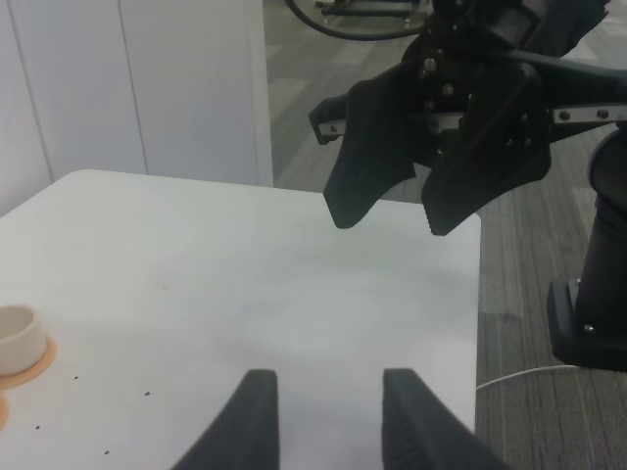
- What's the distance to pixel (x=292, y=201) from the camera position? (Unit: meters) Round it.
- It's about 0.74 m away.
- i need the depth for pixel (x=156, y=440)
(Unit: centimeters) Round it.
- 44 cm or so.
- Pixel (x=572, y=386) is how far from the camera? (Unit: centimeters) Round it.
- About 134 cm.
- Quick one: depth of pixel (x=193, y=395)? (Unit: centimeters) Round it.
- Around 48 cm.
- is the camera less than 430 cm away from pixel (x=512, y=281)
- yes
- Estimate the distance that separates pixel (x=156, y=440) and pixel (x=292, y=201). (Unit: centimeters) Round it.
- It comes to 36 cm.
